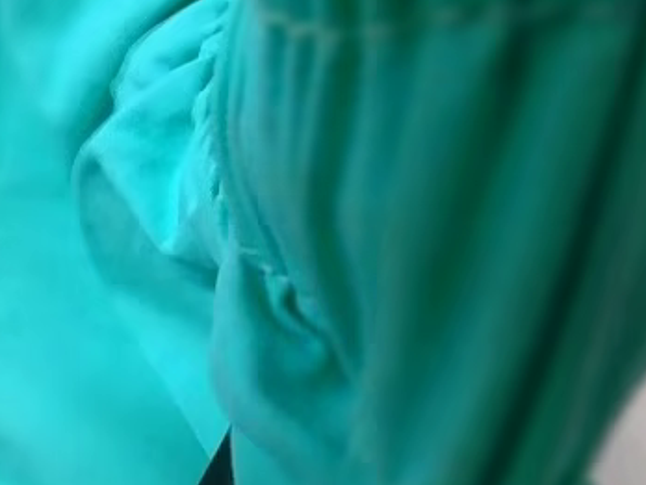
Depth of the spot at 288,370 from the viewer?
6.6 cm

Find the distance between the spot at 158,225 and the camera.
9.7 cm

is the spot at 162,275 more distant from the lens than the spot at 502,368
Yes

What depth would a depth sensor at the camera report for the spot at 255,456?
6.4 cm

